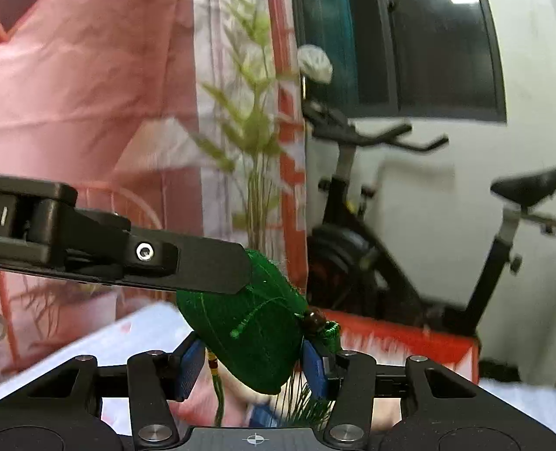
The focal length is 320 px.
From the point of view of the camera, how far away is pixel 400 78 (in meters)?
1.249

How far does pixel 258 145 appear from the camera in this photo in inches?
35.29

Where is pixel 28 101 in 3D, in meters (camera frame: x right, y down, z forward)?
(-0.469, -0.258, 0.457)

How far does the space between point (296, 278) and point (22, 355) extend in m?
0.837

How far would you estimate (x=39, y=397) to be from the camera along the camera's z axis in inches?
2.05

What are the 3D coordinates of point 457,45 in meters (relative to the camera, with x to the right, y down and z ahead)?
(0.745, -0.757, 1.036)

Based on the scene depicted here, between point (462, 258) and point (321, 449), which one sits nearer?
point (321, 449)

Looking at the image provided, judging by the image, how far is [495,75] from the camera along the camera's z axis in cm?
95.2

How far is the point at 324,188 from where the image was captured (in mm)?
1135

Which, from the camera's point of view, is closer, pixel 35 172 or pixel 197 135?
pixel 35 172

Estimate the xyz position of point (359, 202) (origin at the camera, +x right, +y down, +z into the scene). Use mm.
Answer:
(276, -81, 1082)

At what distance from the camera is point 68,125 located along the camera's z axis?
529mm

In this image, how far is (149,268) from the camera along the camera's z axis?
7.9 cm

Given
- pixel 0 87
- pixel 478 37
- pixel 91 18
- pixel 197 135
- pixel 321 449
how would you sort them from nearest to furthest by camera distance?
pixel 321 449 < pixel 0 87 < pixel 91 18 < pixel 197 135 < pixel 478 37

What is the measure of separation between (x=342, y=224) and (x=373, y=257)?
0.161m

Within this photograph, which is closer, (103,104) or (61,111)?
(61,111)

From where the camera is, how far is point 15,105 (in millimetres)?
439

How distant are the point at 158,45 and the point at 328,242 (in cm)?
81.9

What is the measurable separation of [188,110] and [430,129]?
0.870 metres

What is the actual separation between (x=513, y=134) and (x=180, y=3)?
108.8cm

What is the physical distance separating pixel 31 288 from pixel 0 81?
1.394 ft

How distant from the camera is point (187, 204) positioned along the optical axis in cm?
76.2

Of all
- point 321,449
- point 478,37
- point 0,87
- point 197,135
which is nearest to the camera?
point 321,449
